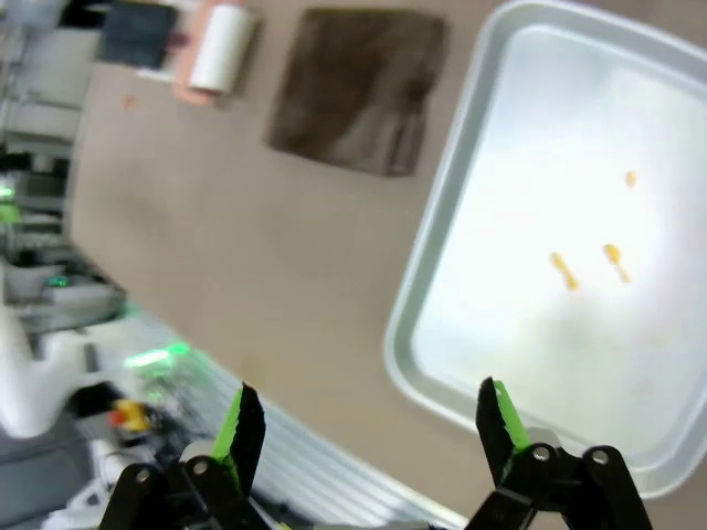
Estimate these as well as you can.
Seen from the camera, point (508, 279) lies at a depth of thirty-one centimetres.
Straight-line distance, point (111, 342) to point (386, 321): fifty-eight centimetres.
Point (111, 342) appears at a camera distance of sixty-six centimetres.
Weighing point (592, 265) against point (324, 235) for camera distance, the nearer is point (592, 265).
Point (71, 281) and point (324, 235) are two hundred thirteen centimetres apart.
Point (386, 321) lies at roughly thirty-seven centimetres from the camera.
